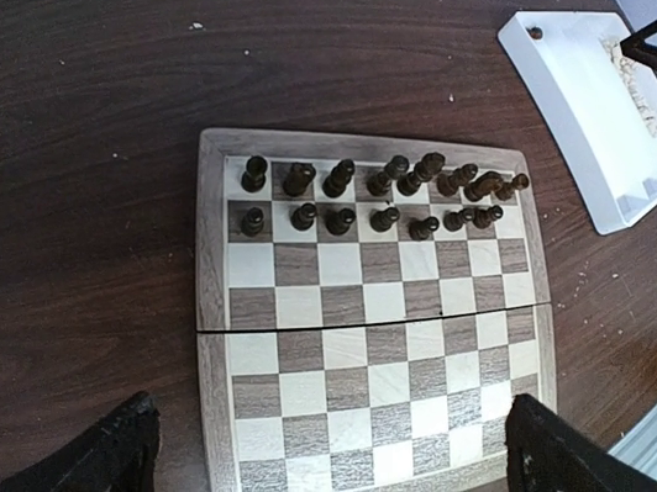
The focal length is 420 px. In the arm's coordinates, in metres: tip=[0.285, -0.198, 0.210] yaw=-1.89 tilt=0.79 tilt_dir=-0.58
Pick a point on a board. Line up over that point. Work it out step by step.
Board: at (366, 356)
Where the gripper would land: (266, 374)
Offset right in the image ≈ 0.068 m
Offset up in the image ≈ 0.013 m
Image right, in the arm's axes = (cos(yaw), sin(yaw)) = (cos(-1.89), sin(-1.89)) = (-0.314, -0.949)
Image up, in the arm's axes = (-sin(yaw), cos(yaw)) = (0.949, -0.314)
Move = offset right · image right + offset up · image up = 0.068 · (-0.314, -0.949) + 0.013 · (0.949, -0.314) = (-0.009, -0.069) m
Target = tip + move = (0.285, -0.198) + (-0.009, -0.069) = (0.276, -0.267) m
Distance to move = √((-0.009)² + (-0.069)²) = 0.070 m
Lined up to begin with (within 0.02 m)? 0.070 ≥ 0.02, so no
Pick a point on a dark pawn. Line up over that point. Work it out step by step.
Dark pawn: at (421, 229)
Where the gripper would land: (266, 374)
Offset right in the image ≈ 0.106 m
Offset up in the image ≈ 0.101 m
Image right, in the arm's axes = (cos(yaw), sin(yaw)) = (cos(-1.89), sin(-1.89)) = (-0.314, -0.949)
Image up, in the arm's axes = (-sin(yaw), cos(yaw)) = (0.949, -0.314)
Move = offset right · image right + offset up · image up = 0.106 · (-0.314, -0.949) + 0.101 · (0.949, -0.314) = (0.063, -0.132) m
Target = tip + move = (0.285, -0.198) + (0.063, -0.132) = (0.348, -0.330) m
Distance to move = √(0.063² + (-0.132)²) = 0.146 m
Lined up to begin with (within 0.02 m)? 0.146 ≥ 0.02, so no
